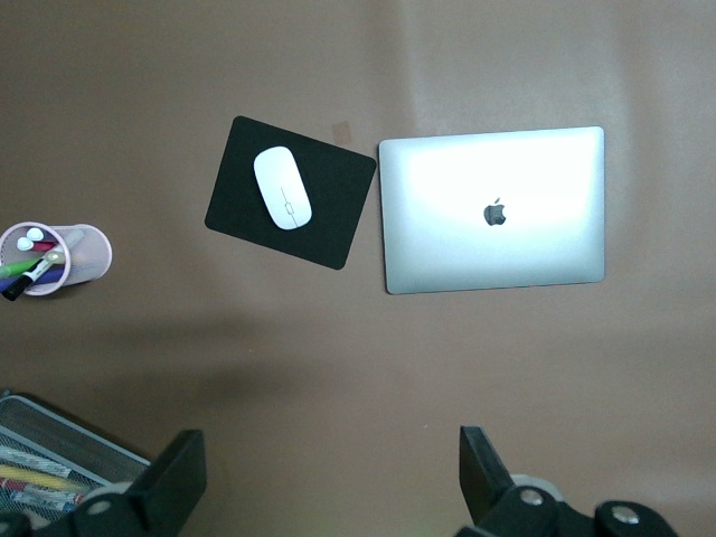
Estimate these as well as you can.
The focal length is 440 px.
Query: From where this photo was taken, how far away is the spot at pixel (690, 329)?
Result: About 604 millimeters.
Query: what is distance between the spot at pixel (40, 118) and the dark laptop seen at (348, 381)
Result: There isn't a dark laptop in this view.
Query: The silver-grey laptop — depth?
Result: The camera is 589 millimeters from the silver-grey laptop.
